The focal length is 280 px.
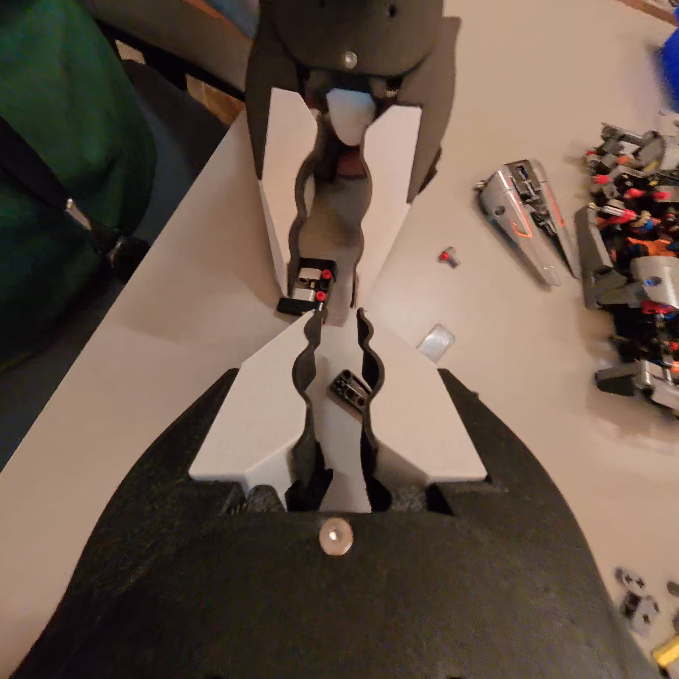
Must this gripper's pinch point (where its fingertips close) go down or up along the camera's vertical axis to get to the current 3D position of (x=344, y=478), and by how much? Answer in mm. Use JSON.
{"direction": "down", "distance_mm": 93}

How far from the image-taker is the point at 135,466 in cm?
6.4

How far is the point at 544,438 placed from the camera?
7.37 inches

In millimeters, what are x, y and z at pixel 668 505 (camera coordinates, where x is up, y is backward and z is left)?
(-108, -186, -214)

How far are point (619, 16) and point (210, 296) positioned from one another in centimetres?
68.1

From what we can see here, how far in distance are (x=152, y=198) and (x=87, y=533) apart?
0.254m

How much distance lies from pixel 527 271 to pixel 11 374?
0.405 meters

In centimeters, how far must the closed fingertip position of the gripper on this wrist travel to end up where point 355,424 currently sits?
6.9

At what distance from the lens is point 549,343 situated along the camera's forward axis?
212mm

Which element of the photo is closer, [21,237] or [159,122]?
[21,237]

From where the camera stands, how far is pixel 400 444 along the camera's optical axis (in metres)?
0.070

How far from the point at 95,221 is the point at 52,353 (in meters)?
0.113

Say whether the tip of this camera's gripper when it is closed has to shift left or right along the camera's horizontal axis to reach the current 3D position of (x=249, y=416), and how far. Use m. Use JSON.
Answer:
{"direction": "left", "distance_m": 0.025}

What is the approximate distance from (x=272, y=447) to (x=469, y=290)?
196mm

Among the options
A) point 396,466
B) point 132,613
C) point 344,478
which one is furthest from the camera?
point 344,478

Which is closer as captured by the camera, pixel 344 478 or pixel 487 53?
pixel 344 478

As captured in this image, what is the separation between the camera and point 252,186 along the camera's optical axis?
0.699ft

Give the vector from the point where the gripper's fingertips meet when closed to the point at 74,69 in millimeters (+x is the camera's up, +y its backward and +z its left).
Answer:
(145, -16, 157)

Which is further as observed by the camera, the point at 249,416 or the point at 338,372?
the point at 338,372

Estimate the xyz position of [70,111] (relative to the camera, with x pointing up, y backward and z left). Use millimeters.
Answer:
(133, -166, 157)

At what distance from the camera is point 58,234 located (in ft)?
0.589

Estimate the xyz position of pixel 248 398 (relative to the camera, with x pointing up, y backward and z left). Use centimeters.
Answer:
(-1.7, -8.2, 2.6)

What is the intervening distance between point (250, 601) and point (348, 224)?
0.709ft

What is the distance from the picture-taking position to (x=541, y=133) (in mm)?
290

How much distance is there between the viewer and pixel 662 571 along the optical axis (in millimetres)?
172

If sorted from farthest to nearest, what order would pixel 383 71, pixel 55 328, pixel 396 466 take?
pixel 55 328
pixel 383 71
pixel 396 466

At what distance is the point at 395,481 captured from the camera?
0.071m
